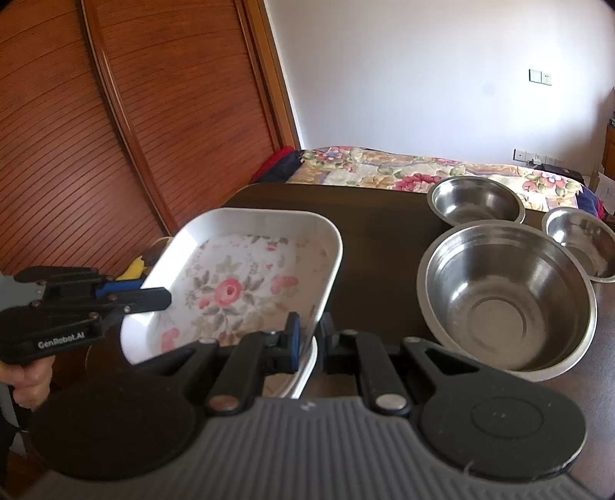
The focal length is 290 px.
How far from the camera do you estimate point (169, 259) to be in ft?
0.628

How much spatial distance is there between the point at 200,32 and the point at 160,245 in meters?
0.816

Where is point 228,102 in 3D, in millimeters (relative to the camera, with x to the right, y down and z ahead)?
(-333, -607, 999)

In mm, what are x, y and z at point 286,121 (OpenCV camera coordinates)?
(-197, -1040, 2074)

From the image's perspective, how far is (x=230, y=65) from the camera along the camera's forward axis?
946mm

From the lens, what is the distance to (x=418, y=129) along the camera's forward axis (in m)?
1.785

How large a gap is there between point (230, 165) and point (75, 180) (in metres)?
0.635

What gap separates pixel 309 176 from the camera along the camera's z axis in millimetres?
1225

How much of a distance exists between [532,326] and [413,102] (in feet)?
6.277

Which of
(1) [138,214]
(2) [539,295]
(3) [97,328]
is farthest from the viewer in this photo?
(1) [138,214]

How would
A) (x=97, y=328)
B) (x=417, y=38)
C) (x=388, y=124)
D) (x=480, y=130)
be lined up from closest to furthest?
(x=97, y=328), (x=417, y=38), (x=480, y=130), (x=388, y=124)

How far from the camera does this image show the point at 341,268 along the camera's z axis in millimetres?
297

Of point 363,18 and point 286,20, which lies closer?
point 363,18

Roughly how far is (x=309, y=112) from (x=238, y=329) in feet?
7.462

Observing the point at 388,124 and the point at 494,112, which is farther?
the point at 388,124

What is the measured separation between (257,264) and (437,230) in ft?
0.747

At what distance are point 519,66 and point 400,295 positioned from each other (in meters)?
1.896

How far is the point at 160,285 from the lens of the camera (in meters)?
0.185

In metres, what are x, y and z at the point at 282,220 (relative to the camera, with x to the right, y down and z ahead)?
(-0.018, -0.021, 0.179)

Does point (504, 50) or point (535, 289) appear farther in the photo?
point (504, 50)

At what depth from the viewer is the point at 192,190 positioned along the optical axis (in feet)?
3.119

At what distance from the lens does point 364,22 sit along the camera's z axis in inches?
55.51

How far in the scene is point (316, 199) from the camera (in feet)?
1.390
